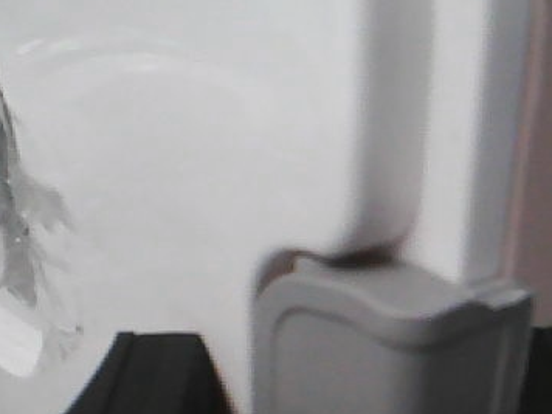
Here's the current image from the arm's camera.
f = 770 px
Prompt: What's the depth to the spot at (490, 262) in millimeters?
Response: 87

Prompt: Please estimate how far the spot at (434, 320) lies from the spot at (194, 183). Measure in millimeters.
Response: 44

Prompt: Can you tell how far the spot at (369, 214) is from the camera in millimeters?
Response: 88

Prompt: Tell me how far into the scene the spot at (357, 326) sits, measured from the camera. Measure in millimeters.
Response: 83

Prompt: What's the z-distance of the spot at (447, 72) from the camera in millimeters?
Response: 82

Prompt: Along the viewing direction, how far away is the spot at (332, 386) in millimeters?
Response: 89

